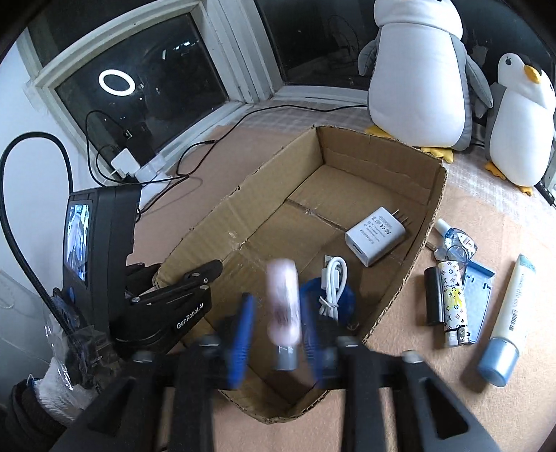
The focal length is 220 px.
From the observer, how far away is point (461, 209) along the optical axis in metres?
0.20

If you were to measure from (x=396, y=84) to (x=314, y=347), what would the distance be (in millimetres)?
326

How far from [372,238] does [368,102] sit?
0.840 ft

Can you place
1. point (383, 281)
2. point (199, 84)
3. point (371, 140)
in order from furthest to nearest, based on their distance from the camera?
1. point (199, 84)
2. point (371, 140)
3. point (383, 281)

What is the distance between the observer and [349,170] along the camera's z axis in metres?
0.27

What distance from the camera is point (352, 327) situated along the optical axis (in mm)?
163

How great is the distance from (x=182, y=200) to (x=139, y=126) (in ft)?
0.66

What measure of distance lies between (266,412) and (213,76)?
66.2 cm

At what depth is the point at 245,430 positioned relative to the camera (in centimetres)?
12.9

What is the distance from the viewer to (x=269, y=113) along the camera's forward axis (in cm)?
47.3

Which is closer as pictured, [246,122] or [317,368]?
[317,368]

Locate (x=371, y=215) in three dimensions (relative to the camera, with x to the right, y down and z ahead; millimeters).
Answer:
(87, -11, 194)

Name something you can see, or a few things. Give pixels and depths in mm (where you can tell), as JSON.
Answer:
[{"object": "pink bottle", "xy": [282, 297]}, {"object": "box", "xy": [401, 279], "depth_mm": 128}]

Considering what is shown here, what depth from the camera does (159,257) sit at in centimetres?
28.3

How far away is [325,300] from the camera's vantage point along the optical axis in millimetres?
159

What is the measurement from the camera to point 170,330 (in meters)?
0.11

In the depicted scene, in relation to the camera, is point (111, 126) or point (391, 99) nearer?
point (391, 99)

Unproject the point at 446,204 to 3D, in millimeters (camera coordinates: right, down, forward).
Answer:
(202, -30, 209)
